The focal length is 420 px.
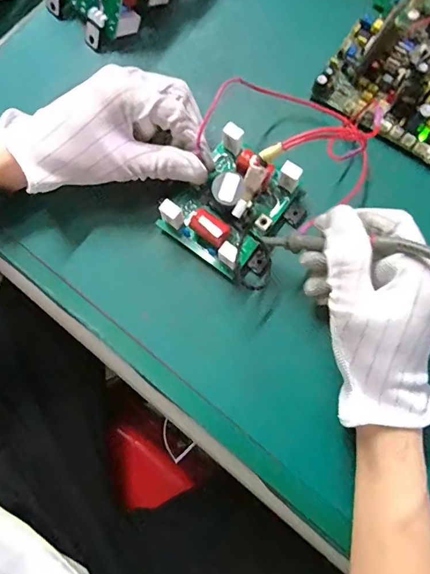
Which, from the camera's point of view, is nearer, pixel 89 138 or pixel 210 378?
pixel 89 138

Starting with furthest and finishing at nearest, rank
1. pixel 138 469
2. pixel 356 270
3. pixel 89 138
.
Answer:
pixel 138 469 > pixel 89 138 > pixel 356 270

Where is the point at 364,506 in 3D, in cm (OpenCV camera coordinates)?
(9.2, 13.5, 25.8)

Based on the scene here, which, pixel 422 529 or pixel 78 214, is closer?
pixel 422 529

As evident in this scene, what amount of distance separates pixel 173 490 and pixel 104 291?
0.389 meters

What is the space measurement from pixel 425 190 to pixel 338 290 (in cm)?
15.7

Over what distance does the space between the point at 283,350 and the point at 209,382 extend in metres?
0.058

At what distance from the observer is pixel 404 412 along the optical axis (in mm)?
247

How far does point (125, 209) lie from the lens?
327 mm

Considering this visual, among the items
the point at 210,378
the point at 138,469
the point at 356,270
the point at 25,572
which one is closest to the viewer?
the point at 356,270

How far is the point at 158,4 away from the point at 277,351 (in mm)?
303

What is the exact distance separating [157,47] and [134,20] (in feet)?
0.086

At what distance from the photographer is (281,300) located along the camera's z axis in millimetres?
312

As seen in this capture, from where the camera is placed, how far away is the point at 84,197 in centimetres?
32.7

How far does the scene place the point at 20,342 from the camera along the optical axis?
23.76 inches

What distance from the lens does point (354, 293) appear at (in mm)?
235

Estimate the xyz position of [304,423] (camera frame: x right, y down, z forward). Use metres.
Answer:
(0.062, 0.094, 0.290)

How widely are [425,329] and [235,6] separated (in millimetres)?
314

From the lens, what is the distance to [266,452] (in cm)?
29.2

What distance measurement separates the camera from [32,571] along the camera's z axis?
415 mm

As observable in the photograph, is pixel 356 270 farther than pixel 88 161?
No

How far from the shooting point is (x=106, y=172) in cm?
28.5

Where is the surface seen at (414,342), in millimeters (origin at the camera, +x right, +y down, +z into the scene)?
(114, 32, 236)
